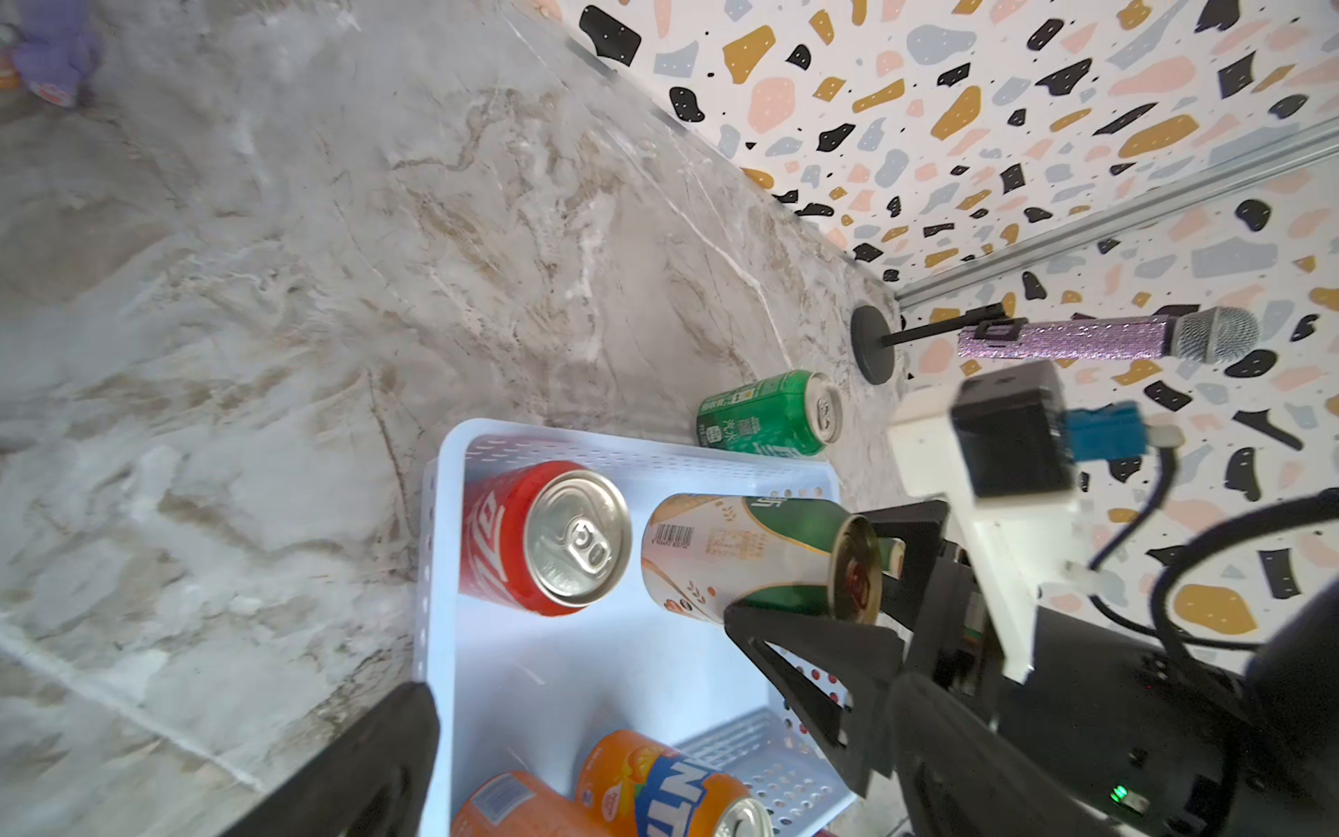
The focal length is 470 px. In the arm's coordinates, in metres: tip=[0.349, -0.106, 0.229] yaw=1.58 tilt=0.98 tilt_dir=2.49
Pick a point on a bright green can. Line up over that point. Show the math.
Bright green can: pixel (768, 413)
Spot straight below the gripper: (439, 633)
Error right in the image ~ 0.225 m
Error up in the image ~ 0.129 m
Image right, in the arm's axes = (cos(yaw), sin(yaw)) = (cos(1.58), sin(1.58)) = (-0.009, 1.000)
Image up, in the arm's axes = (-sin(yaw), cos(yaw)) = (-1.000, -0.009)
Move = error right * image right + error up * image up = 0.225 * (-0.009, 1.000) + 0.129 * (-1.000, -0.009) = (-0.131, 0.224) m
New position = tip + move = (0.349, -0.106) + (-0.131, 0.224) = (0.218, 0.118) m
Distance to move = sqrt((-0.131)**2 + 0.224**2) = 0.259 m
Already lined up (within 0.02 m)? 0.259 >= 0.02, so no
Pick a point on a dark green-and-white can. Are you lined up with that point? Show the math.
Dark green-and-white can: pixel (731, 552)
Spot straight below the gripper: (439, 633)
Error right in the image ~ 0.107 m
Error up in the image ~ 0.030 m
Image right, in the arm's axes = (cos(yaw), sin(yaw)) = (cos(1.58), sin(1.58)) = (-0.009, 1.000)
Image up, in the arm's axes = (-sin(yaw), cos(yaw)) = (-1.000, -0.009)
Move = error right * image right + error up * image up = 0.107 * (-0.009, 1.000) + 0.030 * (-1.000, -0.009) = (-0.031, 0.107) m
New position = tip + move = (0.349, -0.106) + (-0.031, 0.107) = (0.318, 0.001) m
Distance to move = sqrt((-0.031)**2 + 0.107**2) = 0.111 m
Lined up (within 0.02 m)? 0.111 >= 0.02, so no
